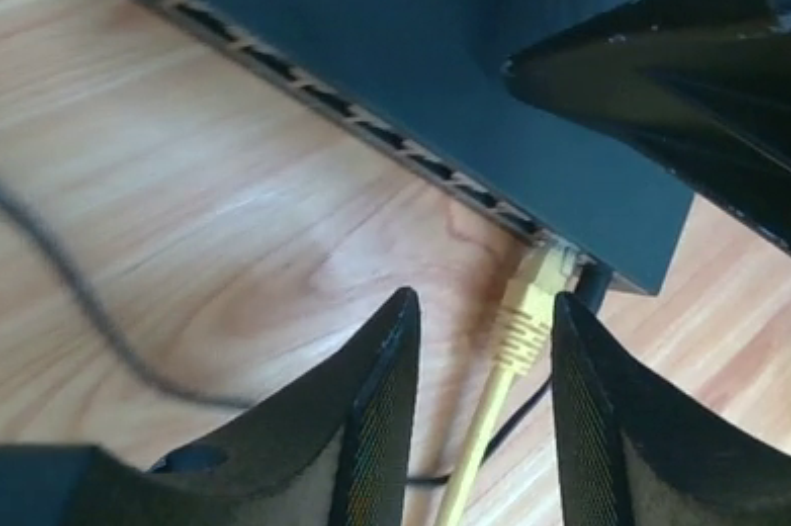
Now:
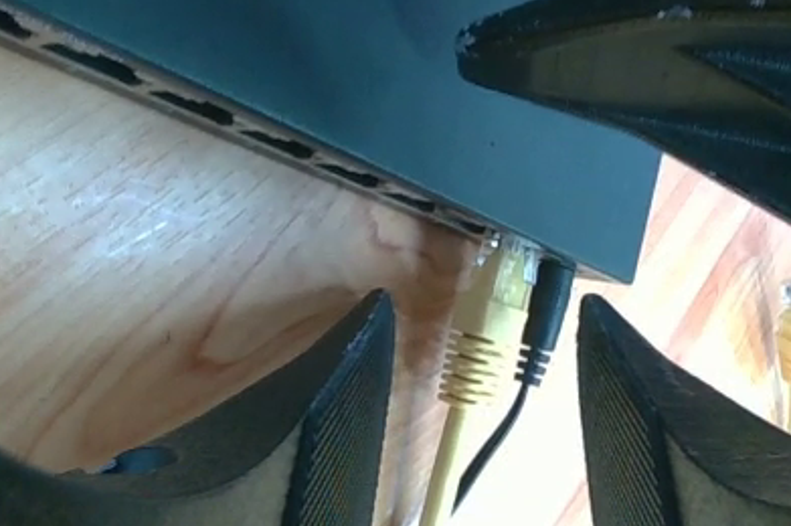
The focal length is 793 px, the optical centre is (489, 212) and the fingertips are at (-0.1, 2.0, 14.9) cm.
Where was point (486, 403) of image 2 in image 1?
[521, 367]
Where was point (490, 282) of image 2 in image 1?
[535, 270]
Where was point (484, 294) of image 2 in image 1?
[528, 279]
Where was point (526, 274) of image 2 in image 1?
[565, 268]
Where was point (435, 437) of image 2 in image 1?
[479, 391]
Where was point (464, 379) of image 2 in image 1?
[505, 344]
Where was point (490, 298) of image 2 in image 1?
[532, 282]
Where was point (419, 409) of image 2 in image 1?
[473, 371]
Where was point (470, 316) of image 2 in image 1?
[515, 295]
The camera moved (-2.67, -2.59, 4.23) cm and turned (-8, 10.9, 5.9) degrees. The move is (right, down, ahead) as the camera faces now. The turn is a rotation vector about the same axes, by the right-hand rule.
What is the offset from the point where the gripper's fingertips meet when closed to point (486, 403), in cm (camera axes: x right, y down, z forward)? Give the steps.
Same point in image 1: (521, 367)
Lens distortion: small
Without the rotation = (521, 367) rotated by (8, -10.9, -5.9) degrees = (380, 259)
Shift in y = 259 - 403 = -144 px
Pixels from centre = 259 - 212 = 47 px
Depth = (focal length × move down - pixels from centre × move ahead) / shift = (793 × (-2.59) - 47 × 4.23) / (-144) = (-2053.87 - 198.81) / (-144) = -2252.68 / (-144) = 15.6 cm
Right of the camera = (x - centre x) × depth / focal length = (486 - 489) × 15.6 / 793 = -0.1 cm
Down from the camera = (y - centre y) × depth / focal length = (403 - 212) × 15.6 / 793 = 3.8 cm
Offset = (right, down, depth) - fingertips = (-0.1, 3.8, 15.6) - (-0.1, 2.0, 14.9) = (0.0, 1.8, 0.7) cm
Between the fingers? maybe
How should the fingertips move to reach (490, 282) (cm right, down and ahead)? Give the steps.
Same point in image 1: (535, 270)
Lens distortion: small
Without the rotation = (535, 270) rotated by (8, -10.9, -5.9) degrees = (384, 162)
Shift in y = 162 - 282 = -120 px
Pixels from centre = 162 - 212 = -50 px
Depth = (focal length × move down - pixels from centre × move ahead) / shift = (793 × (-2.59) - (-50) × 4.23) / (-120) = (-2053.87 - (-211.5)) / (-120) = -1842.37 / (-120) = 15.4 cm
Right of the camera = (x - centre x) × depth / focal length = (490 - 489) × 15.4 / 793 = 0.0 cm
Down from the camera = (y - centre y) × depth / focal length = (282 - 212) × 15.4 / 793 = 1.4 cm
Offset = (right, down, depth) - fingertips = (0.0, 1.4, 15.4) - (-0.1, 2.0, 14.9) = (0.1, -0.6, 0.5) cm
Between the fingers? maybe
